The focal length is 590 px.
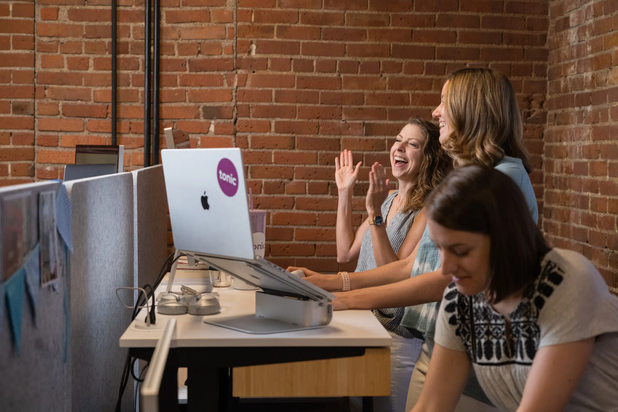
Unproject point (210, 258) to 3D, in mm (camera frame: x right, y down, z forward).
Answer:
(-258, 138, 1553)

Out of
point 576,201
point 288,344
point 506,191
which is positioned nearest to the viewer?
point 506,191

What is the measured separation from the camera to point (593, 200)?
254 centimetres

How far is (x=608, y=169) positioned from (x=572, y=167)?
1.05ft

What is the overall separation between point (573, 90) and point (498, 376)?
1941 millimetres

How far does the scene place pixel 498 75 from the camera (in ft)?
5.83

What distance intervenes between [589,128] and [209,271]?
174 centimetres

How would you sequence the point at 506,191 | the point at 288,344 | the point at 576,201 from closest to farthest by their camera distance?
the point at 506,191 → the point at 288,344 → the point at 576,201

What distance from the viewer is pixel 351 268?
9.99ft

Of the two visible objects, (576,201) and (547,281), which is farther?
(576,201)

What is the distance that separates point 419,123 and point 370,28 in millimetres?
868

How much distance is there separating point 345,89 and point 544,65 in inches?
40.0

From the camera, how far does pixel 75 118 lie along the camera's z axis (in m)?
2.97

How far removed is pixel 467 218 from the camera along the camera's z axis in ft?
3.66

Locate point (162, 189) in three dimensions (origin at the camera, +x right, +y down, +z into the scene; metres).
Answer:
(-0.69, -0.08, 2.82)

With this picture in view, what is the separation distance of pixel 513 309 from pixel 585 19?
1976 mm

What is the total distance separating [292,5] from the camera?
2.95 meters

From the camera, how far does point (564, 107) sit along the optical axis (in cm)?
283

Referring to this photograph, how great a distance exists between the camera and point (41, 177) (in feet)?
9.78

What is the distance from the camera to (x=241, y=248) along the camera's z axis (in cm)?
137

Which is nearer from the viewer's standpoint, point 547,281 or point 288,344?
point 547,281

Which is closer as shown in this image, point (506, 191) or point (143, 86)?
point (506, 191)

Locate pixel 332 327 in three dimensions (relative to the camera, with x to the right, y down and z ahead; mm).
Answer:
(59, 308, 1502)
